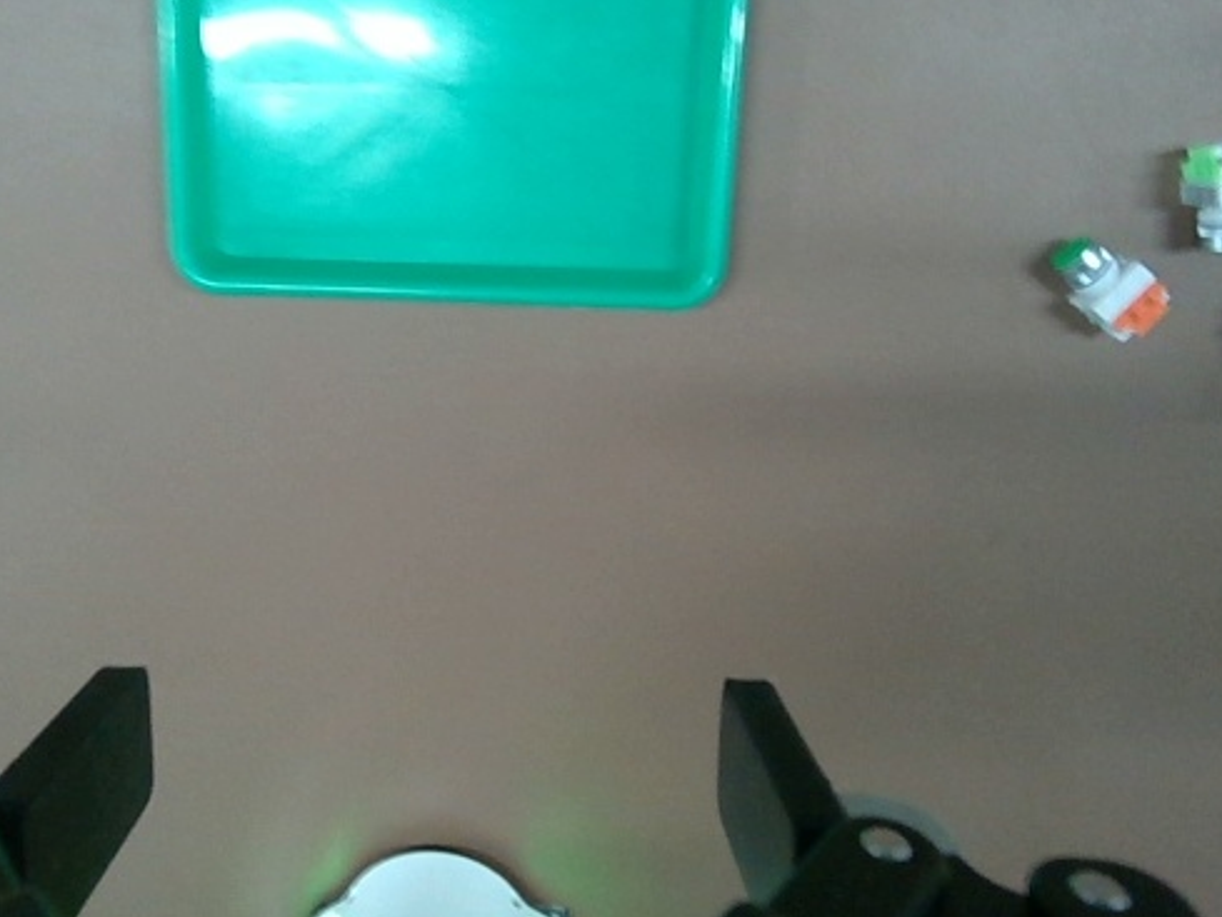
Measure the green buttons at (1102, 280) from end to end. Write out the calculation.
Physical size ≈ 7.1 cm
Edges: (1065, 243), (1150, 328)
Apparent size = √((1150 − 1065)² + (328 − 243)²) = 120 px
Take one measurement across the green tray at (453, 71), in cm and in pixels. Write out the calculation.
Physical size ≈ 34.2 cm
Edges: (159, 79), (742, 82)
Apparent size = √((742 − 159)² + (82 − 79)²) = 583 px
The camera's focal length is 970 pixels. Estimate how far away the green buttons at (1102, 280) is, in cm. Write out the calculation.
Depth = focal length × physical size ÷ apparent size = 970 × 7.1 ÷ 120 = 57.4 cm
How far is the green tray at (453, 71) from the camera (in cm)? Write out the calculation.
Depth = focal length × physical size ÷ apparent size = 970 × 34.2 ÷ 583 = 56.9 cm
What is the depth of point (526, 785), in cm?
71.0
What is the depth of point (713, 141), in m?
0.56
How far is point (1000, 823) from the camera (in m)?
0.70
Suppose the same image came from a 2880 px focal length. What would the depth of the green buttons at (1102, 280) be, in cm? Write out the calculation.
Depth = focal length × physical size ÷ apparent size = 2880 × 7.1 ÷ 120 = 170.4 cm
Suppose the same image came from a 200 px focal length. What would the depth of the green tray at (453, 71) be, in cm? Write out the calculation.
Depth = focal length × physical size ÷ apparent size = 200 × 34.2 ÷ 583 = 11.7 cm
